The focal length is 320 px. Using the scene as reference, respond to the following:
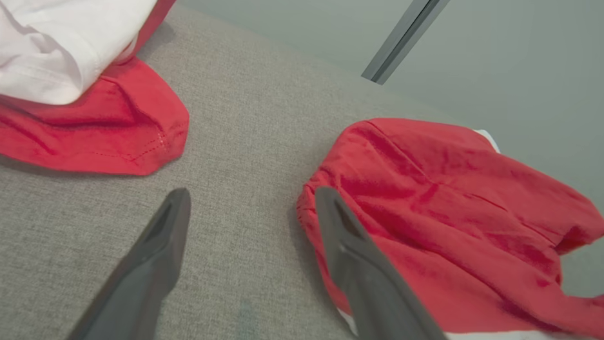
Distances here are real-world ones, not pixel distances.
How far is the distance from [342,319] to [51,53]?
0.217 m

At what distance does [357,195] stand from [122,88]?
15.3cm

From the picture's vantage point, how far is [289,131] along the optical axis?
0.833 ft

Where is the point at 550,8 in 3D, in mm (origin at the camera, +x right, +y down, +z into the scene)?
(484, -315, 662)

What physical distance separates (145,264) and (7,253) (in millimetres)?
102

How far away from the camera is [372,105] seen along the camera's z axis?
0.364 m

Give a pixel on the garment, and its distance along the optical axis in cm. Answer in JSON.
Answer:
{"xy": [460, 206], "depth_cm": 23.3}

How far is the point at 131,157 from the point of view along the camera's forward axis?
0.550 feet

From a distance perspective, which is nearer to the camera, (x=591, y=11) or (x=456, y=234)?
(x=456, y=234)

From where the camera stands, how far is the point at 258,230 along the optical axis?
184 mm

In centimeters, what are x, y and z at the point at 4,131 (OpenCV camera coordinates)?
(-15.5, -2.0, 14.3)

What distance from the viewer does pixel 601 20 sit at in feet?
2.234

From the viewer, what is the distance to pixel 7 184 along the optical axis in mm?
132

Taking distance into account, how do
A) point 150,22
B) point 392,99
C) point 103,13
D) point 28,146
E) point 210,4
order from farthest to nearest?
point 210,4, point 392,99, point 150,22, point 103,13, point 28,146

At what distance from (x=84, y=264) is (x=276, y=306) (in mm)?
97

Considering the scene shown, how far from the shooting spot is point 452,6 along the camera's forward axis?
65.2 cm

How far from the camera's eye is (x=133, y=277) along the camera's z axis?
69 mm

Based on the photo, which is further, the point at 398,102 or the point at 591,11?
the point at 591,11
